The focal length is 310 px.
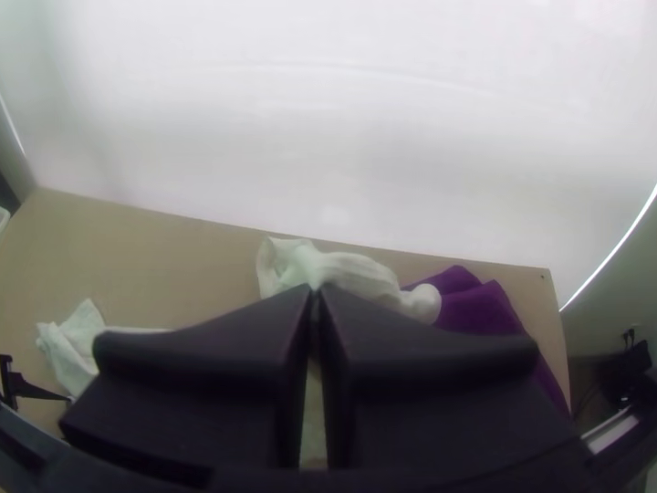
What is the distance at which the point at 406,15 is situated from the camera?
12.18 inches

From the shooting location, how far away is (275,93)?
0.430 meters

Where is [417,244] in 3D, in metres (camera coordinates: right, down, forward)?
(0.179, -0.002, 0.616)

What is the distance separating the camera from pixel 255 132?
1.605ft

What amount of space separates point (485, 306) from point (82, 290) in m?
0.594

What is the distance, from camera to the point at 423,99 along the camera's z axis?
397 millimetres

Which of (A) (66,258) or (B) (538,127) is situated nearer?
(B) (538,127)

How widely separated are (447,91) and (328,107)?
177 mm

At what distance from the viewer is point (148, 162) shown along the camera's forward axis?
1.939 feet

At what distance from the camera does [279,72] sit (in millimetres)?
402

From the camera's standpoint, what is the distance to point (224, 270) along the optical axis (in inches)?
17.73

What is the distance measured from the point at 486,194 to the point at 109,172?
0.857m

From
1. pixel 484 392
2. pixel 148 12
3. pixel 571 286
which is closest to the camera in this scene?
pixel 484 392

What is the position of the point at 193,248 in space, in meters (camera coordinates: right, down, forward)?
(-0.216, 0.007, 0.473)

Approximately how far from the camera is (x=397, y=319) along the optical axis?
6.6 centimetres

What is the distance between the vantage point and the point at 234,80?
422mm

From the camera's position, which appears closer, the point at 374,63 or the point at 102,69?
the point at 374,63

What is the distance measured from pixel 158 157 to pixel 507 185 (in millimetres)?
685

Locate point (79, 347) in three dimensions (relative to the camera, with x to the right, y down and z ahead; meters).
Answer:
(-0.356, 0.161, 0.333)

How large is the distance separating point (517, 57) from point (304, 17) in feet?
0.985

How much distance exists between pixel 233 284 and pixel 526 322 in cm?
43.2

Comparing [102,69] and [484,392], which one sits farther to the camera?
[102,69]

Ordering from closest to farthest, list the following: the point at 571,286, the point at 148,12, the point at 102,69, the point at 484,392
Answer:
the point at 484,392
the point at 148,12
the point at 102,69
the point at 571,286
